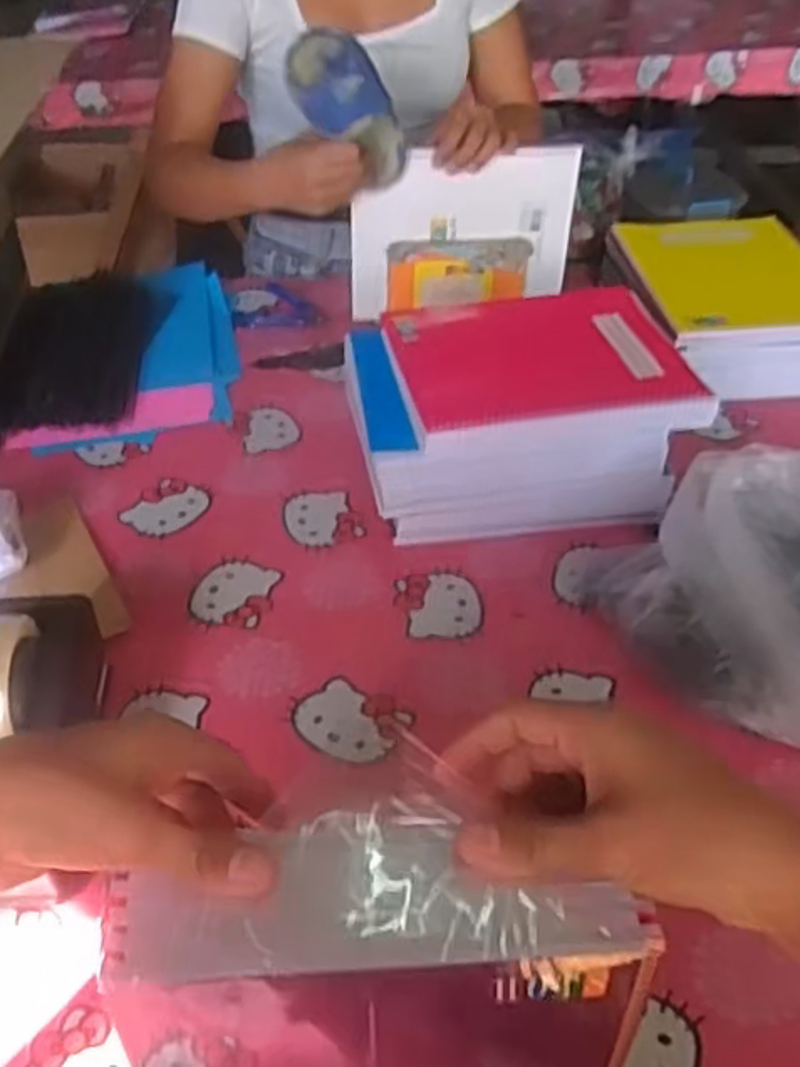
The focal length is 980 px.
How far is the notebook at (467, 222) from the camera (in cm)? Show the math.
Edge pixels: (350, 229), (571, 229)
Physical size ≈ 25.5 cm
Size in pixels = 571 - 350 = 221 px
Depth = focal length × physical size / size in pixels = 980 × 25.5 / 221 = 113.1 cm
